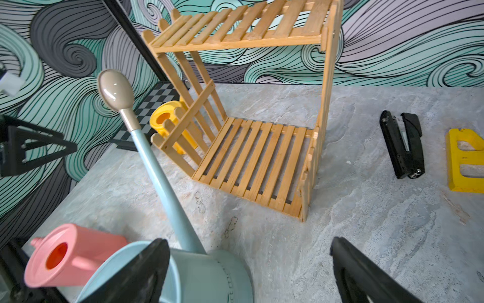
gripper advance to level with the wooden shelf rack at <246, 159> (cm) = 32.1
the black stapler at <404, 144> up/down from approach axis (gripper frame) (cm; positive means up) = -5.6
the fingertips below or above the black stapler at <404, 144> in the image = below
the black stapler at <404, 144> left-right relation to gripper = right
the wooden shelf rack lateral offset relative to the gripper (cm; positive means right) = -0.3
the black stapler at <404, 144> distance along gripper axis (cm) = 25.0
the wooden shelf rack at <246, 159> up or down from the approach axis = down
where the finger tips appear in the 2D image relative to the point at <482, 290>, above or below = above
